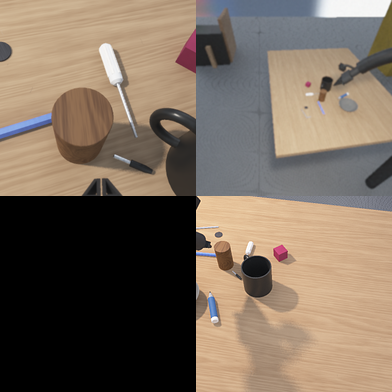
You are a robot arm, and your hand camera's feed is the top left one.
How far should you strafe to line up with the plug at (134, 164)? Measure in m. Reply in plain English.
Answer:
The lateral move that lines the hand up with the plug at (134, 164) is 0.03 meters right.
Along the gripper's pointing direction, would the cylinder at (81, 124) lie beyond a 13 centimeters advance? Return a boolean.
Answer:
False
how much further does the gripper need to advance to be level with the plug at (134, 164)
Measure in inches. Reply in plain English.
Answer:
The approach-axis offset between the TCP and the plug at (134, 164) is 5 inches.
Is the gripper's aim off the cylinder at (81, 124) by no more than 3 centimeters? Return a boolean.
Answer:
True
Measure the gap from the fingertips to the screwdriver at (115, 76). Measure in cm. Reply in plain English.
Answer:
Measured from the fingertips, the screwdriver at (115, 76) is 17 centimeters away.
